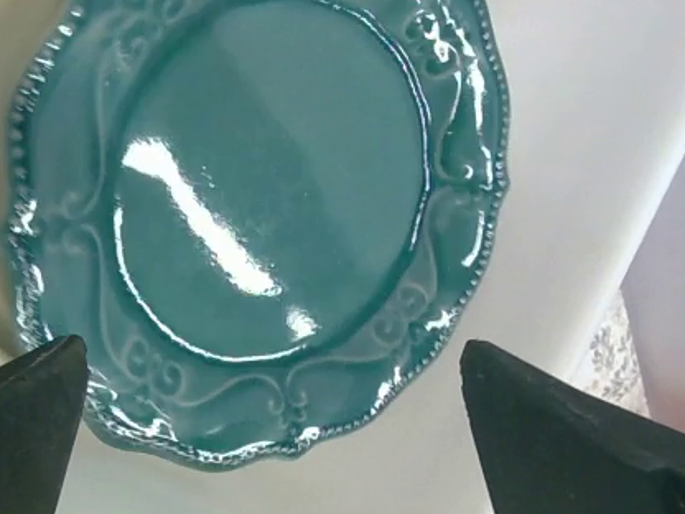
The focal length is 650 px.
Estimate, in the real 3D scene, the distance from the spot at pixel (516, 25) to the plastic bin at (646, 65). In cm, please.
7.7 centimetres

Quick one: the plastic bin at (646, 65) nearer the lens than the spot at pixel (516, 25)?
yep

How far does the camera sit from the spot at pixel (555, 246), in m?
0.300 metres

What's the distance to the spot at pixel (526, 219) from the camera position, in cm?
31.2 centimetres

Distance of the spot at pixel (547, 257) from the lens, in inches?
11.8 inches

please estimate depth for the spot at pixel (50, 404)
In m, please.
0.122 metres

